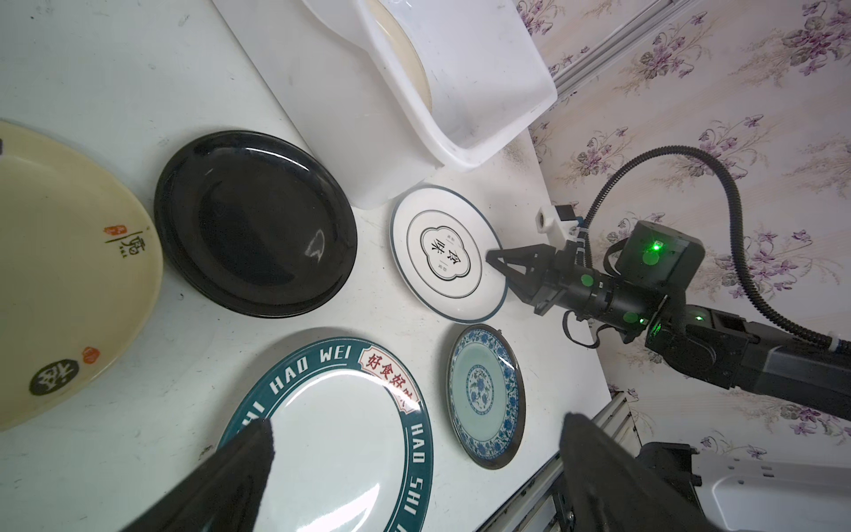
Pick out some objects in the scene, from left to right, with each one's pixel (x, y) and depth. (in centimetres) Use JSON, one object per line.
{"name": "black plate", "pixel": [252, 221], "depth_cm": 24.5}
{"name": "white plastic bin", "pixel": [336, 71], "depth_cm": 23.2}
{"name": "white plate with blue rim", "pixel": [353, 445], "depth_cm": 25.1}
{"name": "white plate with blue rim", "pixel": [440, 241], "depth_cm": 41.0}
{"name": "white plate with blue rim", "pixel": [486, 391], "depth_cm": 37.8}

